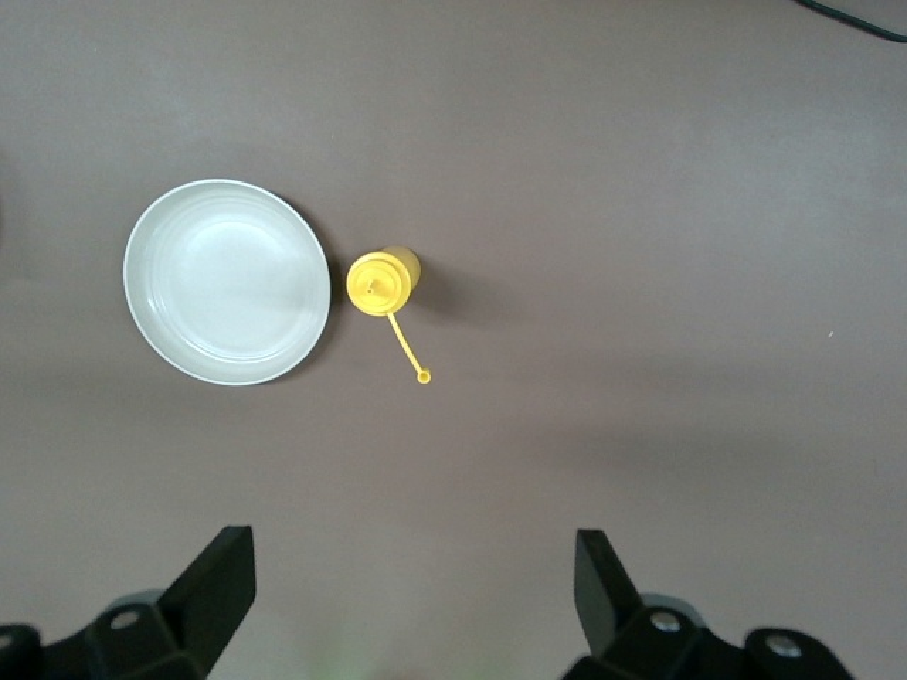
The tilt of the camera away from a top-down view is 13°.
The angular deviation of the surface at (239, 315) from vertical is 89°.
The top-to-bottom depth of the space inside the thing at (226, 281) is 0.020 m.
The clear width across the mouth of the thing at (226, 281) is 0.187 m.
